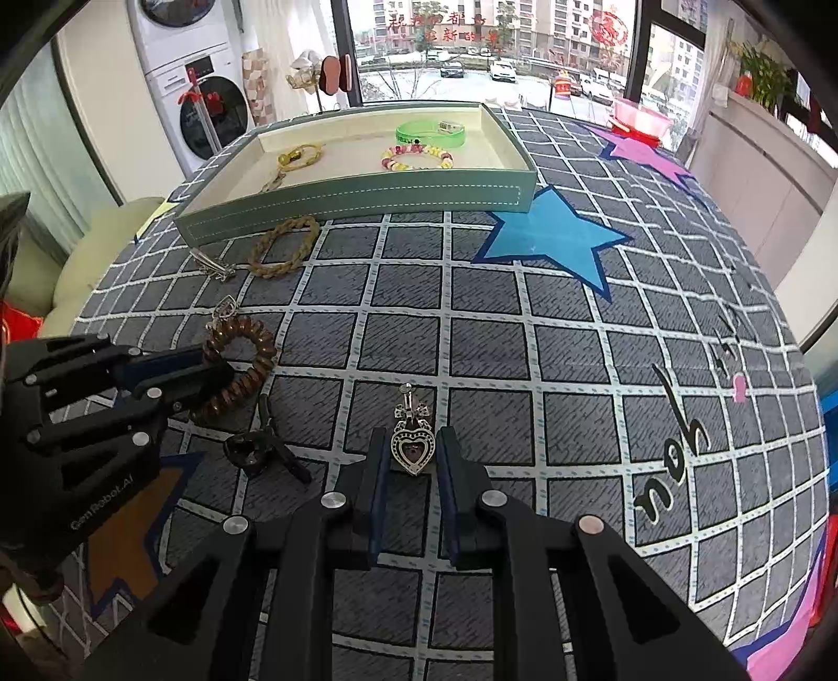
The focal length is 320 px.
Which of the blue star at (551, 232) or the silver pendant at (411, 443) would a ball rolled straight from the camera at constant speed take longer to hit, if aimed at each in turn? the blue star
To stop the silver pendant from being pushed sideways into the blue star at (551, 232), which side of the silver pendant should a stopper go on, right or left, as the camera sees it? right
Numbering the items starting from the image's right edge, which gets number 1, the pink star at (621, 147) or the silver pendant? the pink star
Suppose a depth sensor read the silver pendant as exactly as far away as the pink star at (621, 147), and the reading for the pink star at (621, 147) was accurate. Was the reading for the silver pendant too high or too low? too high
